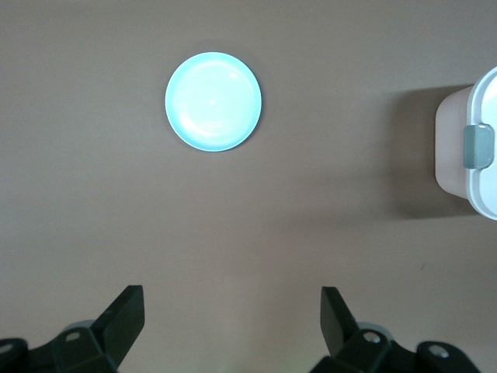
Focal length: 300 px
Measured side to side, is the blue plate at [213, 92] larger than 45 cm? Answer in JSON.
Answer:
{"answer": false}
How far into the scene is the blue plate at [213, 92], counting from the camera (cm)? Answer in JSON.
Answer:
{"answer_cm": 58.4}
